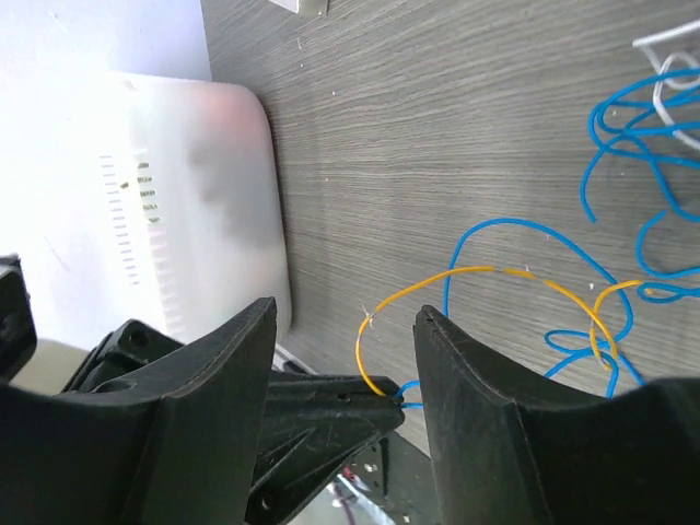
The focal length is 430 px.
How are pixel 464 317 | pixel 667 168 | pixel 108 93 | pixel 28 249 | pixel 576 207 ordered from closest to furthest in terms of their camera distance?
pixel 667 168 → pixel 576 207 → pixel 464 317 → pixel 108 93 → pixel 28 249

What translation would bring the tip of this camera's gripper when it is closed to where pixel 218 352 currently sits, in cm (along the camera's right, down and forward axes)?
(-2.8, 0.3, -5.2)

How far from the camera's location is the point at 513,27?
0.207 meters

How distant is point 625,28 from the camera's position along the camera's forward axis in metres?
0.169

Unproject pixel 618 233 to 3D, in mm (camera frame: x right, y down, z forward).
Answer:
(117, -13, 187)

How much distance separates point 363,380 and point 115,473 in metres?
0.131

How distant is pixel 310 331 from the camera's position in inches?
18.61

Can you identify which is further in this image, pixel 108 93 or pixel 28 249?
pixel 28 249

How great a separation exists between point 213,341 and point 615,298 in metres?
0.178

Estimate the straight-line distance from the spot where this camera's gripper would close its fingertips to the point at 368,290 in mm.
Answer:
213

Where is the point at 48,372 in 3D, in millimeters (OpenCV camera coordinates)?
(-125, 46, 175)

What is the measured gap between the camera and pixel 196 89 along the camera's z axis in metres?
0.395

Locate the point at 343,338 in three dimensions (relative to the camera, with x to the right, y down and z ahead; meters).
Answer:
(-0.007, 0.074, 0.414)

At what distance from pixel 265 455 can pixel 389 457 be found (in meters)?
0.241

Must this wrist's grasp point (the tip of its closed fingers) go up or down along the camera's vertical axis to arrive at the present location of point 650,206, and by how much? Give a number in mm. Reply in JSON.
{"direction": "up", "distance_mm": 41}

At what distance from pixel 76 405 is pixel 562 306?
22.0 cm

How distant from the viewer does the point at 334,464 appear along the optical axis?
0.182m

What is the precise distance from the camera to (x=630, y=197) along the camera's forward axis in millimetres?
180

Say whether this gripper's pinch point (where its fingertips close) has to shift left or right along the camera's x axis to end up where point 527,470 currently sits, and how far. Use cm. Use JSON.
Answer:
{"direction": "right", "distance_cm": 2.7}

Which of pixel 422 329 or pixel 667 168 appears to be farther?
pixel 667 168

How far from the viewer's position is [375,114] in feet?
1.001

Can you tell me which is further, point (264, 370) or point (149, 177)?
point (149, 177)

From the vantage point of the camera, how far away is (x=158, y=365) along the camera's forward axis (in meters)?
0.089

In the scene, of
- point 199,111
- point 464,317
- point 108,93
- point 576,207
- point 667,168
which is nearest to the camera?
point 667,168

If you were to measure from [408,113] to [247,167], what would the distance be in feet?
0.644

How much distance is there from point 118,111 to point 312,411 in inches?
11.66

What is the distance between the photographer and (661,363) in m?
0.184
